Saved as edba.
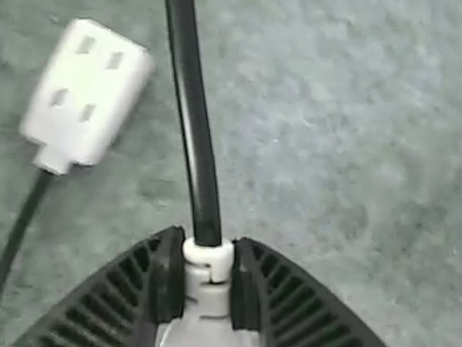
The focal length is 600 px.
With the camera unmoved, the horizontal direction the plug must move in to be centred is right.
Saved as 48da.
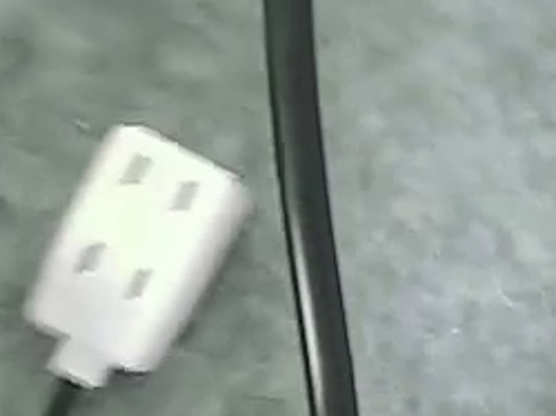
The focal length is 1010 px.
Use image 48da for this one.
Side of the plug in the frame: left.
